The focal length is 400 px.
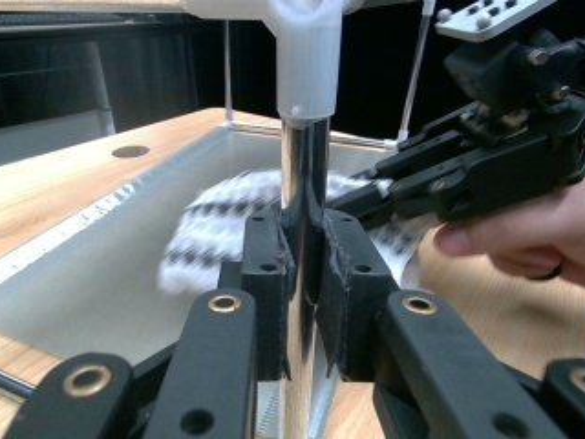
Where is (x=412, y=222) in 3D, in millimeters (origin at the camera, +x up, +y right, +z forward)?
(-2, 64, 220)

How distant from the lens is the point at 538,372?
23.7cm

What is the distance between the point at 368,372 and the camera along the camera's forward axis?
0.272ft

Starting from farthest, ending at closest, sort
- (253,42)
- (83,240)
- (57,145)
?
(57,145)
(253,42)
(83,240)

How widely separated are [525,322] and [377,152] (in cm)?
32.2

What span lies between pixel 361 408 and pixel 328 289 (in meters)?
0.15

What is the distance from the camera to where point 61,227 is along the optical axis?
346 millimetres

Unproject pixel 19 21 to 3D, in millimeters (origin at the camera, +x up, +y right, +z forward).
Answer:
(604, -831, 1135)

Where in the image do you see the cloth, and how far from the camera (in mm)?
(225, 220), 229 mm

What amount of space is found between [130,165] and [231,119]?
0.23 meters

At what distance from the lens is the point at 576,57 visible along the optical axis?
17.2cm

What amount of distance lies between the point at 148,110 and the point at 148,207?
1832mm

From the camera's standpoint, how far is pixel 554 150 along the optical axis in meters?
0.19

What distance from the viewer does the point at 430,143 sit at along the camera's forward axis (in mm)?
237

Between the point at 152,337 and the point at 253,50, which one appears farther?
the point at 253,50

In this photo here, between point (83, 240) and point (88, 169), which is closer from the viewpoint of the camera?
point (83, 240)

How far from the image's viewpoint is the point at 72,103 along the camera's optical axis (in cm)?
165.0

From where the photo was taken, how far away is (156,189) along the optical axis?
0.43 m
